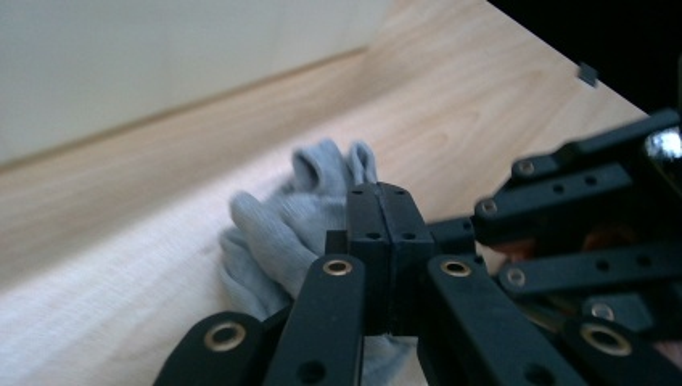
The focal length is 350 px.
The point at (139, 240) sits 12.5 centimetres from the camera.
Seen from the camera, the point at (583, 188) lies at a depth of 11.3 centimetres.
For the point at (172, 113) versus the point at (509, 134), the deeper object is the point at (509, 134).
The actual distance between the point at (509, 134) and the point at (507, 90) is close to 6.3 centimetres.
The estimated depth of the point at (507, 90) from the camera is 29.3 centimetres.
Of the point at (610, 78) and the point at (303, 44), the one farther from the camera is the point at (610, 78).
